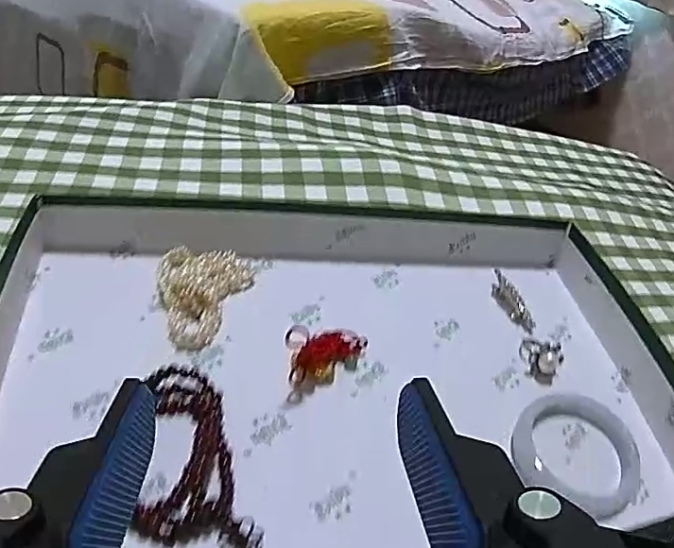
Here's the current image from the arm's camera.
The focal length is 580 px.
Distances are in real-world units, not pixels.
Operator: If I drew a straight line from the spot at pixel (665, 91) to the spot at pixel (401, 4), how long would it be?
Robot: 48.4 inches.
Operator: If I drew a straight line from the spot at pixel (444, 21) to the spot at pixel (588, 382), how long would it be?
Robot: 24.8 inches.
Operator: If I drew a straight line from the spot at pixel (584, 0) to the spot at pixel (319, 430), how long would it be?
Robot: 67.7 inches.
Operator: hey which is further back, the spot at pixel (584, 0) or the spot at pixel (319, 430)
Robot: The spot at pixel (584, 0).
Operator: What is the depth value of the spot at pixel (444, 21)?
Robot: 30.3 inches.
Operator: So how far away from us is the spot at pixel (588, 382) in this picture?
Robot: 11.7 inches.
Operator: checking depth order, the spot at pixel (665, 91) or the spot at pixel (546, 317) nearer the camera?
Robot: The spot at pixel (546, 317).
